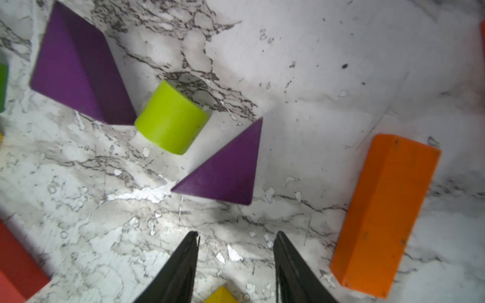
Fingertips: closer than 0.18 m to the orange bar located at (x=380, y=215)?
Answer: yes
